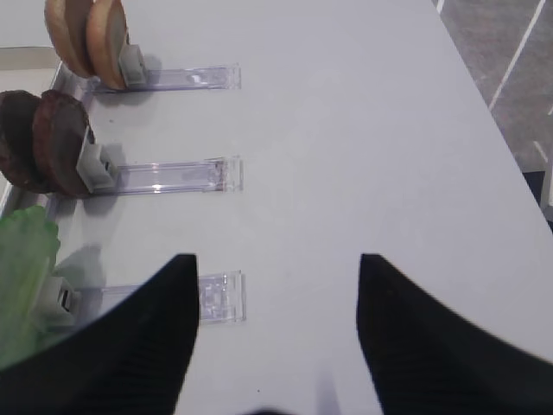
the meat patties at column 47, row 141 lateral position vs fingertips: Left: 174 millimeters.
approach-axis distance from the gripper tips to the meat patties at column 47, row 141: 210 millimeters.
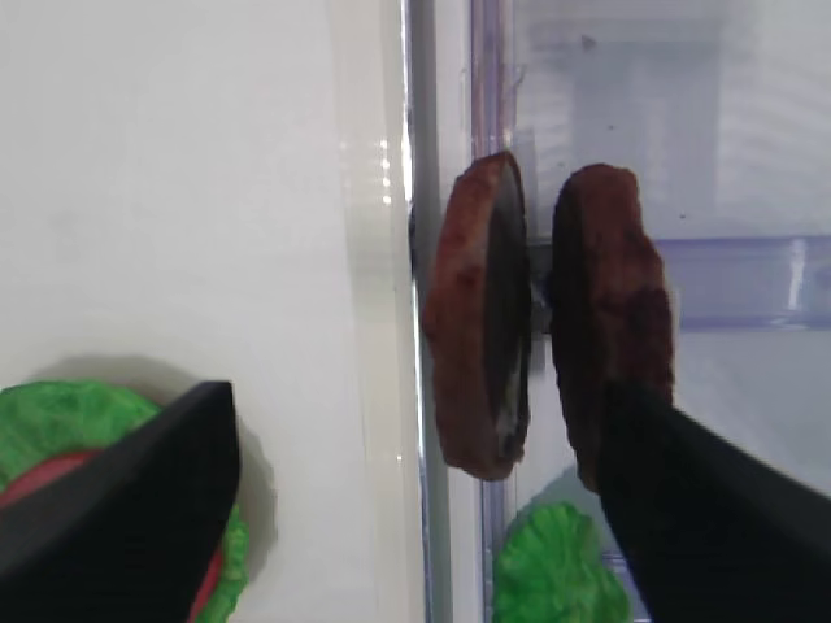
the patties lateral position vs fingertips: Right: 13 millimeters.
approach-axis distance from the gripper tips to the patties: 21 millimeters.
